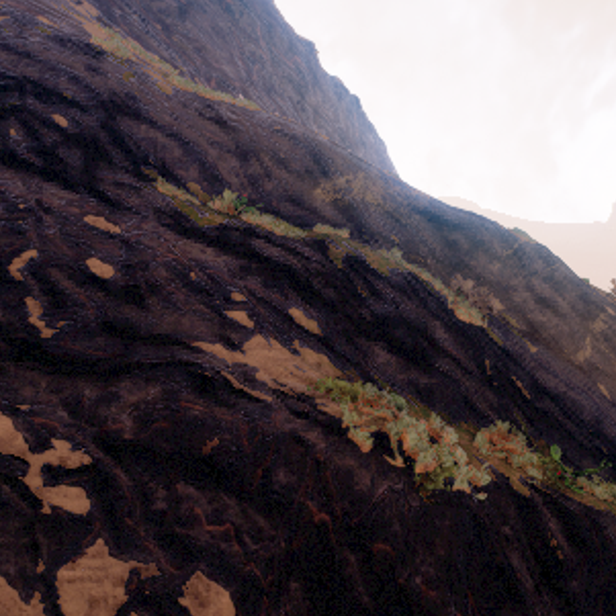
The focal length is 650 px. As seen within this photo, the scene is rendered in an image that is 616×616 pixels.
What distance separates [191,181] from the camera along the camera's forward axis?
1245 cm

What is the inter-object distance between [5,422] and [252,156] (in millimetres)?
9490

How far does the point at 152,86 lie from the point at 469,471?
11623 millimetres

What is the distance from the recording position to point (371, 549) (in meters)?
5.49

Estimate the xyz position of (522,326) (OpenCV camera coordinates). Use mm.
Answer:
(4737, 394, 13815)

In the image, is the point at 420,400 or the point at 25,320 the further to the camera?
the point at 420,400

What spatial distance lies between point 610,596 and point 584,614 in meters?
0.44

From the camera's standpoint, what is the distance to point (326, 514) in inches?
219

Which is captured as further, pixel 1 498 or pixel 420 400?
pixel 420 400

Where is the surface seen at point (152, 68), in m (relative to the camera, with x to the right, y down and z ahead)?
(-3.79, -6.05, 16.89)

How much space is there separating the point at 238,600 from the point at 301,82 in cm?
3615

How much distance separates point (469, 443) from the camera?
7854mm

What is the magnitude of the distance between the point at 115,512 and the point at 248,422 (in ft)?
4.27

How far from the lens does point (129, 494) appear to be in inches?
211

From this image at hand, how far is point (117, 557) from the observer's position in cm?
486

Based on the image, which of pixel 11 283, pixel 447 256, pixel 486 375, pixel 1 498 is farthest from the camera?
pixel 447 256

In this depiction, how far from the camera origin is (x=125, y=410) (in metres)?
6.07

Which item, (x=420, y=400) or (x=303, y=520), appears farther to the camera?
(x=420, y=400)

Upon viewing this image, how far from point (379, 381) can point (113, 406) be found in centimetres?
355

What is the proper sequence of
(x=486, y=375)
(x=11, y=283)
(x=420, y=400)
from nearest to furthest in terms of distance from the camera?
(x=11, y=283) < (x=420, y=400) < (x=486, y=375)

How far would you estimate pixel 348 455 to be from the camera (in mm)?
5966

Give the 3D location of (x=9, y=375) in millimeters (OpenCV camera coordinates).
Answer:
(-2591, 582, 6263)

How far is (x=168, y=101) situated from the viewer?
14.4 metres
